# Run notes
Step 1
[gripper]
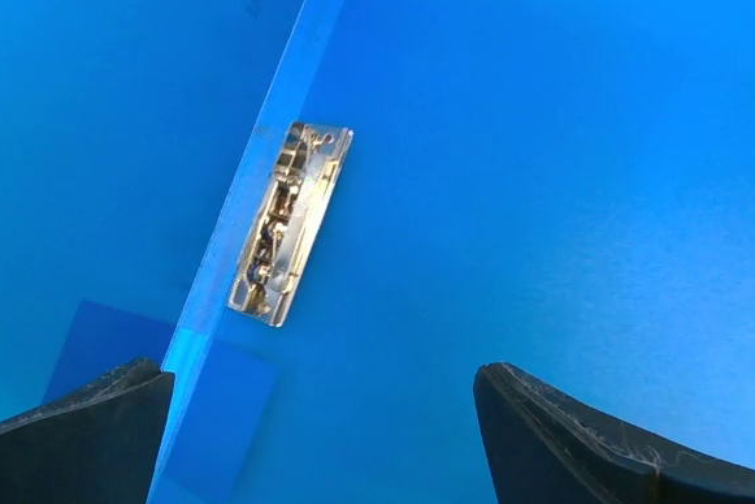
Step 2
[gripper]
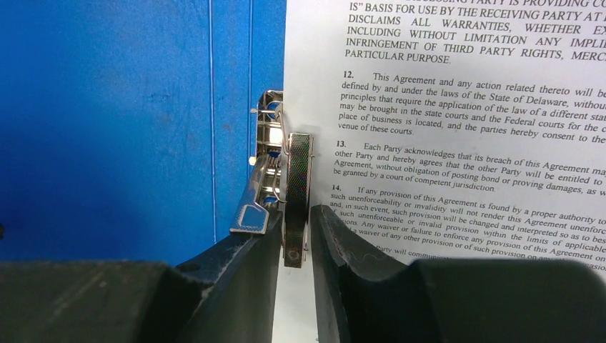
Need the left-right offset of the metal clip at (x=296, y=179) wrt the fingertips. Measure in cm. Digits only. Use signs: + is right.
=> 0.1
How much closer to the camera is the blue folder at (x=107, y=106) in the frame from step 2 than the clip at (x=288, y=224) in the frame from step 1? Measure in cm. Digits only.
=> 11.8
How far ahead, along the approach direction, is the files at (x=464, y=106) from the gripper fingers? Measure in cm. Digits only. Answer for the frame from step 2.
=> 2.1
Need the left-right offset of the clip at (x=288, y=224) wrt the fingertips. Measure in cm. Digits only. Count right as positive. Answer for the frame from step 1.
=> -1.7
